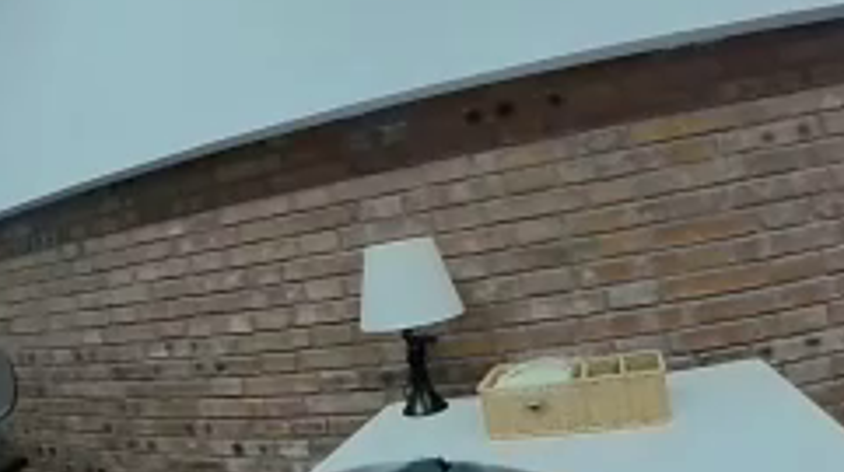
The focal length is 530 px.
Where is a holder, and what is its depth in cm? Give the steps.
Pixel: (579, 393)
Edge pixels: (482, 403), (663, 387)
Apparent size = sqrt((663 - 482)^2 + (403 - 387)^2) = 182 px
Real size ≈ 29.3 cm
Distance = focal length * real size / apparent size = 530 * 29.3 / 182 = 85.3 cm
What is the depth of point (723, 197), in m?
1.084
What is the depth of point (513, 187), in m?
1.196
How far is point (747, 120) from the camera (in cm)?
107.6
